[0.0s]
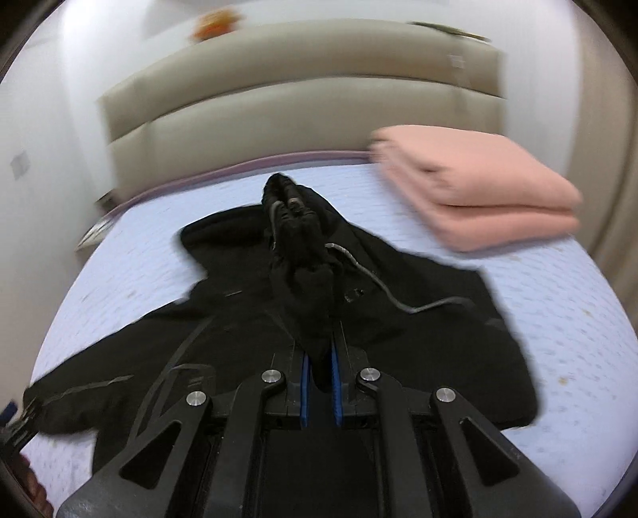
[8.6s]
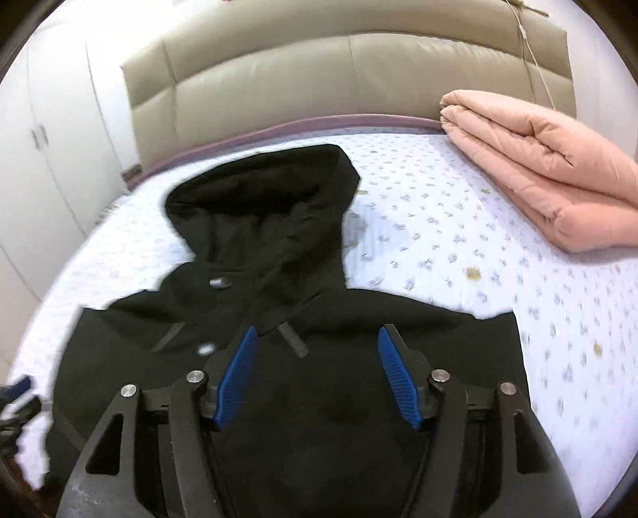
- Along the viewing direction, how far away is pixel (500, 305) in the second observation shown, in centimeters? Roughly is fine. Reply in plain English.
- Close to 20 cm.
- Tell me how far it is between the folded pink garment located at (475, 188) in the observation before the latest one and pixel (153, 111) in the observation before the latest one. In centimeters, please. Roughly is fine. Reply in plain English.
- Around 118 cm, point to point.
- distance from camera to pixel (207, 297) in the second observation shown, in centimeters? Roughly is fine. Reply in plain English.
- It's about 24 cm away.
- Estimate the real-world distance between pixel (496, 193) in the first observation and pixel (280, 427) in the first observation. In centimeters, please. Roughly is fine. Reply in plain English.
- I get 56 cm.
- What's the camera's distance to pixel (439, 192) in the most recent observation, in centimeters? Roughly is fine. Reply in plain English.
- It's about 37 cm away.
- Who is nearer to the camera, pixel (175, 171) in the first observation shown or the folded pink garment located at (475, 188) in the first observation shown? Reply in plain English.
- It looks like the folded pink garment located at (475, 188) in the first observation shown is nearer.
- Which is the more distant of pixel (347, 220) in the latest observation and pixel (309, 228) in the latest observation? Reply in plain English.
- It would be pixel (347, 220) in the latest observation.
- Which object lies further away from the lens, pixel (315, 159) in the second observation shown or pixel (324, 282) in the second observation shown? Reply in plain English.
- I think pixel (315, 159) in the second observation shown.
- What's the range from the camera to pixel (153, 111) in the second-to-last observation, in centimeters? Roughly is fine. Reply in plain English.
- It's roughly 71 cm from the lens.
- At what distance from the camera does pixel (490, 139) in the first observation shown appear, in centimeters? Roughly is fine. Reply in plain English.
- Somewhere near 62 cm.
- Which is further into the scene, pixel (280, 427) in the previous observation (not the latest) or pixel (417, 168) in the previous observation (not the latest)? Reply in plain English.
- My answer is pixel (417, 168) in the previous observation (not the latest).
